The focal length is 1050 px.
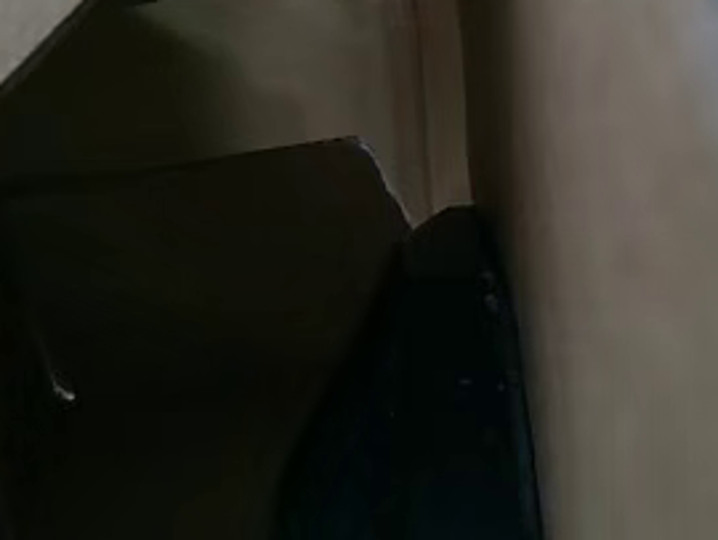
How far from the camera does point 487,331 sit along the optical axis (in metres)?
0.070

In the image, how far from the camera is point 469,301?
0.237 feet

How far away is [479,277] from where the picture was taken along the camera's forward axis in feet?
0.242

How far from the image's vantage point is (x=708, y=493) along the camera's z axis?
52 mm

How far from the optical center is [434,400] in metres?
0.067

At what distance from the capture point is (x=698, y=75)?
0.048 meters

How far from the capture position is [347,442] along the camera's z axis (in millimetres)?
66

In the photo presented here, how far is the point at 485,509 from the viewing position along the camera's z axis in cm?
6.1

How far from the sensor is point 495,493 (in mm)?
62
